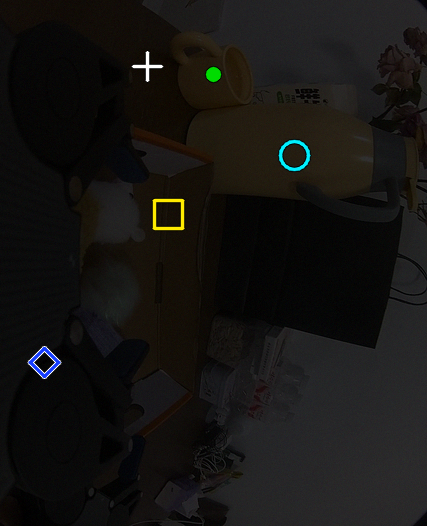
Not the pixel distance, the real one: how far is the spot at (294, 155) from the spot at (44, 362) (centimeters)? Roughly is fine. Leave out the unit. 29
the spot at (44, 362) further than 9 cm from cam no
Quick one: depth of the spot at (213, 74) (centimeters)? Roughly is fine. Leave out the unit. 25
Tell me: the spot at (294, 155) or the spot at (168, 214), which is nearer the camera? spot at (294, 155)
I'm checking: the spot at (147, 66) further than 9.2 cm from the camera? yes
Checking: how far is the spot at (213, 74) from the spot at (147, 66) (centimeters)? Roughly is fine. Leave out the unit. 8
